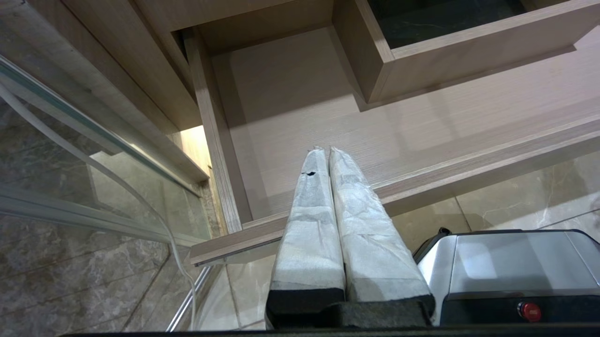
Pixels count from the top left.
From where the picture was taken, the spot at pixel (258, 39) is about 0.582 meters away.
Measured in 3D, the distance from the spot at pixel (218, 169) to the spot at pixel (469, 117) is 0.449 meters.
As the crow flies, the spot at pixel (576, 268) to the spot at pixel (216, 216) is 0.688 meters.
